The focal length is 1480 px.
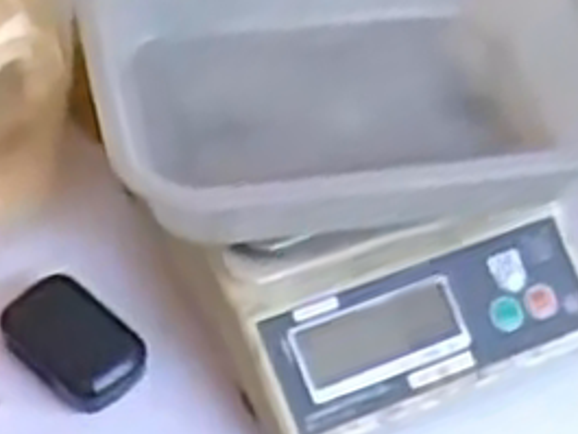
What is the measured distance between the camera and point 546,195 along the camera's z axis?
0.820m

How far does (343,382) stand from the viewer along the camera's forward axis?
0.778 metres

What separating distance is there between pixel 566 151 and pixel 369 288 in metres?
0.131

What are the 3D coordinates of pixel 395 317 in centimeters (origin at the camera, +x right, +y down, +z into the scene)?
(5.7, 5.4, 79.4)

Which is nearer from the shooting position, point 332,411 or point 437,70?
point 332,411

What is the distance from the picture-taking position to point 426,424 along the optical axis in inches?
30.95

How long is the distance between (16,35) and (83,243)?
4.99 inches

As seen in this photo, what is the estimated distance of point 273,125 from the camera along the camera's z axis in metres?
0.834

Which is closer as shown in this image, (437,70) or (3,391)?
(3,391)

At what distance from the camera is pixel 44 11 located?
815mm

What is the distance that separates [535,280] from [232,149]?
184 mm

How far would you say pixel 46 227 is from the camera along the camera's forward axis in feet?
2.790

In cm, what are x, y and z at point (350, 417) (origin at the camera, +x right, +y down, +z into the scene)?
(3.2, 10.5, 77.6)

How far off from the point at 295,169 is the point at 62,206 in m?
0.136

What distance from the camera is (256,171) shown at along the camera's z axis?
2.721 feet

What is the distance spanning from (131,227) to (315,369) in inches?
5.80

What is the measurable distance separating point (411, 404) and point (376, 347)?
0.036 metres

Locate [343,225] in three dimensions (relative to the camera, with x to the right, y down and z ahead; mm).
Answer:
(29, 5, 783)

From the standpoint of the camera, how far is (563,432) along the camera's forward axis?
818mm

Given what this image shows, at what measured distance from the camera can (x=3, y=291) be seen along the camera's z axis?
0.841 metres
